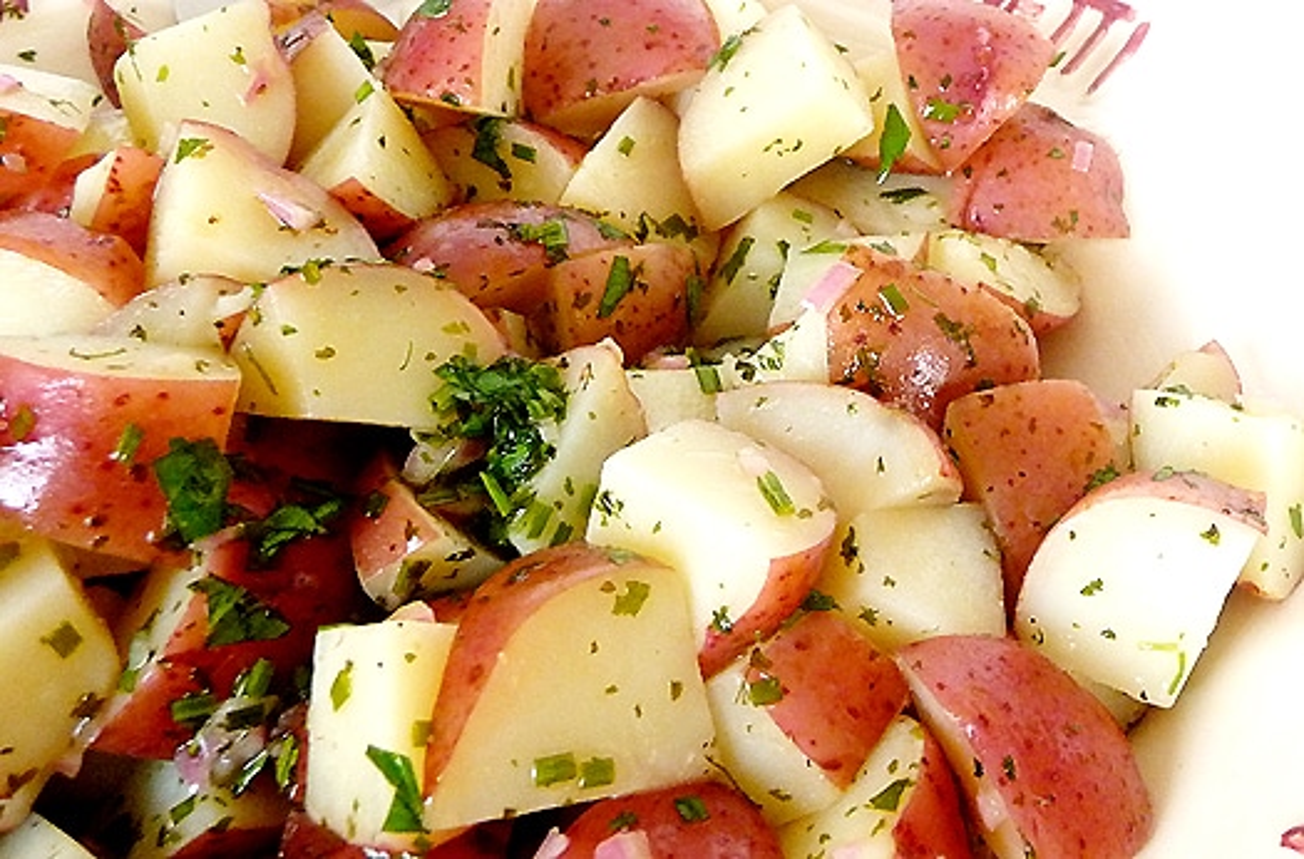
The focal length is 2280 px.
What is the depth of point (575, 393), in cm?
29.9
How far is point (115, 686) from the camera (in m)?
0.28
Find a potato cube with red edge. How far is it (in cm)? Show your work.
Location: (570, 688)
Endpoints: (425, 808), (684, 589)
Size in the image = √((684 − 425)² + (808 − 589)²) = 339 px
Physical size ≈ 4.0 cm
Depth = focal length × physical size / size in the image = 2280 × 4.0 / 339 = 26.9 cm
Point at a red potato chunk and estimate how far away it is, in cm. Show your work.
Location: (500, 249)
Endpoints: (386, 254), (629, 242)
Size in the image = √((629 − 386)² + (254 − 242)²) = 243 px
Physical size ≈ 3.5 cm
Depth = focal length × physical size / size in the image = 2280 × 3.5 / 243 = 32.8 cm
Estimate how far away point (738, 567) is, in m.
0.28
